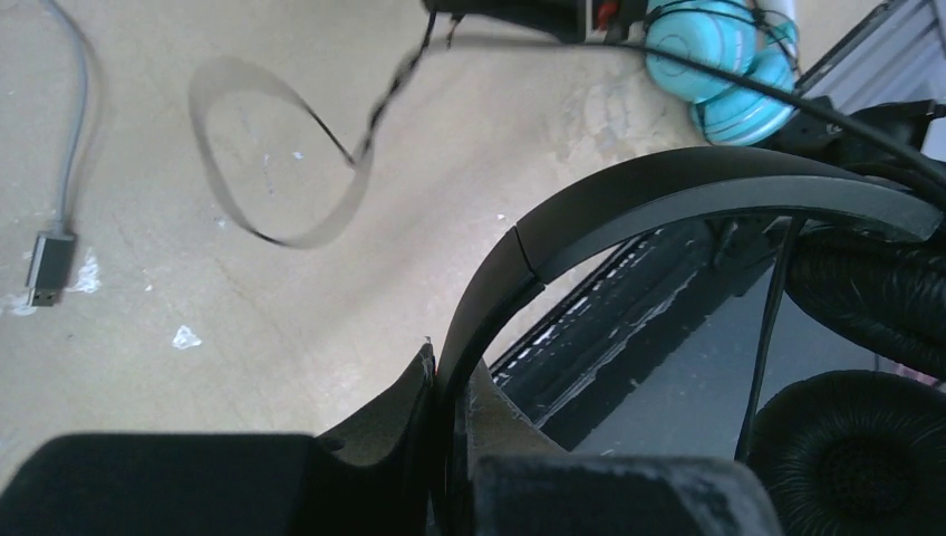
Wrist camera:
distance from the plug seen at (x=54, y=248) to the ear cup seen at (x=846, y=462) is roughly 41.1 cm
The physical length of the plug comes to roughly 4.6 cm.
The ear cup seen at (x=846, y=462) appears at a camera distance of 14.6 cm.
